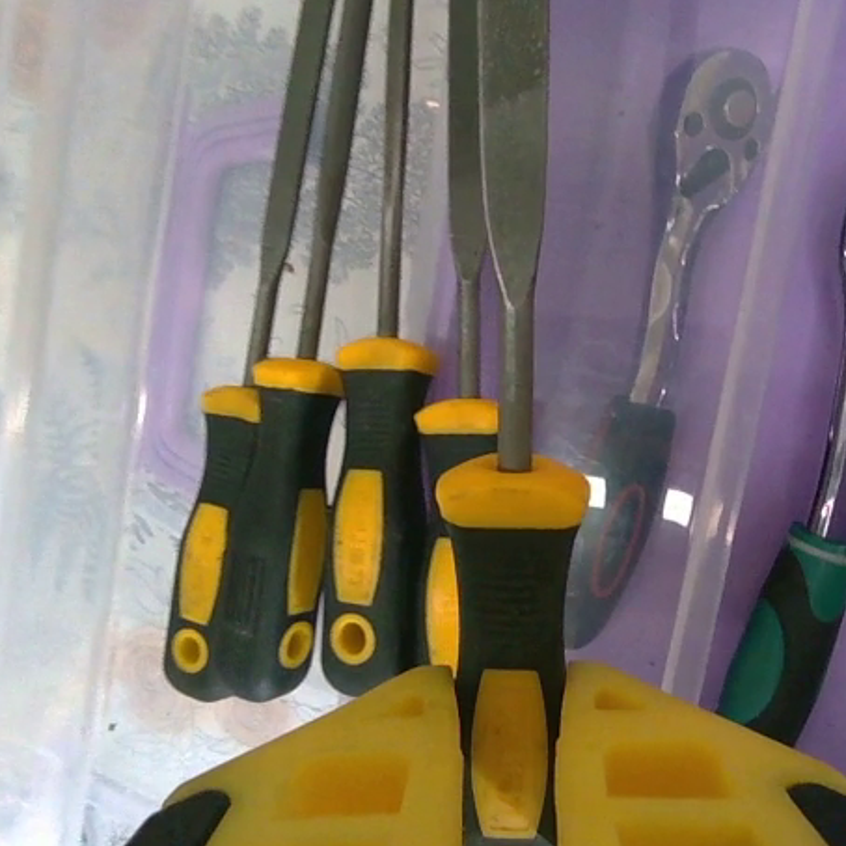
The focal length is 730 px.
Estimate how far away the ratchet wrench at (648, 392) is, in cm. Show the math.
Actual span ≈ 15.4 cm
Edges: (579, 647), (742, 51)
Span in the image = √((742 − 579)² + (647 − 51)²) = 618 px
Distance = focal length × actual span ÷ span in the image = 730 × 15.4 ÷ 618 = 18.2 cm
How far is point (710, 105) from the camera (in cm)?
17.2
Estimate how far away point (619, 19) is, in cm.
19.2
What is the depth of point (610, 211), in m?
0.194
